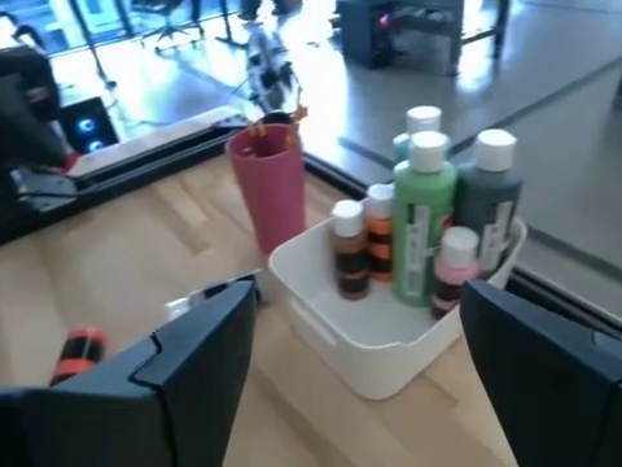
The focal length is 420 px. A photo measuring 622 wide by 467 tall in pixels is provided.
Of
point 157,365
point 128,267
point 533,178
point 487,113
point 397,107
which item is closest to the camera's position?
point 157,365

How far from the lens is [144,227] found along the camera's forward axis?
0.560m

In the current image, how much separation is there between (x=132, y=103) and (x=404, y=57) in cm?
220.6

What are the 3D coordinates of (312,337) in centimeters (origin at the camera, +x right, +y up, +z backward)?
(0.2, -8.7, -35.3)

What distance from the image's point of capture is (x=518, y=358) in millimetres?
82

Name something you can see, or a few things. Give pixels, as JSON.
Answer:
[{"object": "tray", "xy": [368, 340]}]

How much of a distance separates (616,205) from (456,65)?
180.7 centimetres

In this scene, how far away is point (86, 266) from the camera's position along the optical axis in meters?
0.509

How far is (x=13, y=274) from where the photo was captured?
51.4 cm

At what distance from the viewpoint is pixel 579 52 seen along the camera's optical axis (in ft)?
10.580

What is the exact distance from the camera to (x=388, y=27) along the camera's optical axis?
329.4 centimetres

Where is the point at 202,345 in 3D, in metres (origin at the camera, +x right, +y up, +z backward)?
(-0.018, -0.019, -0.072)

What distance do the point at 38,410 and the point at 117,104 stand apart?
3.662 metres

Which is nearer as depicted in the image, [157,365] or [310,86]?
[157,365]

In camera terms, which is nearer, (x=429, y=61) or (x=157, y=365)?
(x=157, y=365)

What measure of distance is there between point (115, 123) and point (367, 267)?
3012 millimetres

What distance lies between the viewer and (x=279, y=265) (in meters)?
0.366

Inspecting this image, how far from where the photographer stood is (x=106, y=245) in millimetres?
538
